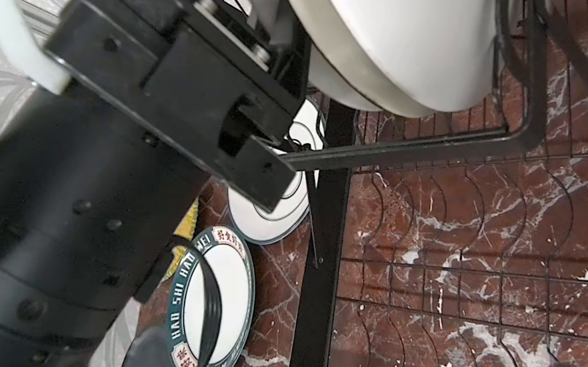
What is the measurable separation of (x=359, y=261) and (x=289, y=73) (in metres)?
0.375

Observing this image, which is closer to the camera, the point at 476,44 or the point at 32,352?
the point at 32,352

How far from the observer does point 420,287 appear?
0.452 m

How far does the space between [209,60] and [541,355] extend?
36.3cm

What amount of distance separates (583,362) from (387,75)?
316 millimetres

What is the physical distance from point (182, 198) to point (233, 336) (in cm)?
52.0

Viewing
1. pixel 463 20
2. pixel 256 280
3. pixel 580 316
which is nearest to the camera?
pixel 463 20

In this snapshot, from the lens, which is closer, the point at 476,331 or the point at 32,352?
the point at 32,352

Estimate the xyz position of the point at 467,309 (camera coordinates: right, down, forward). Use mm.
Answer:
(158, 103, 413)

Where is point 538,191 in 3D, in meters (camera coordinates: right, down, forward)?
(0.215, 0.005, 0.387)

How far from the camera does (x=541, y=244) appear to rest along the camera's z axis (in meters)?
0.377

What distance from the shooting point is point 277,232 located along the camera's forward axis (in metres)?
0.600

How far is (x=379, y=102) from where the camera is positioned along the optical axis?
0.519 feet

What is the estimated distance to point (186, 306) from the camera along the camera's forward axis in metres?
0.714

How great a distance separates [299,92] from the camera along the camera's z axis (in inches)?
5.55

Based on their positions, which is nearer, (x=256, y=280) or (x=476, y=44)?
(x=476, y=44)

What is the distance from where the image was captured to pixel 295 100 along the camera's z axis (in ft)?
0.455

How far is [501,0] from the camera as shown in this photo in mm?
150

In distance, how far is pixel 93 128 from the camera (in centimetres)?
12.2

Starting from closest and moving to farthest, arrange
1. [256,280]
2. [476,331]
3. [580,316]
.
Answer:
[580,316], [476,331], [256,280]

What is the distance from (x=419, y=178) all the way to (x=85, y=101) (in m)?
0.402

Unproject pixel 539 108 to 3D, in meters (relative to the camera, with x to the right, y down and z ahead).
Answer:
(0.094, -0.027, 0.165)
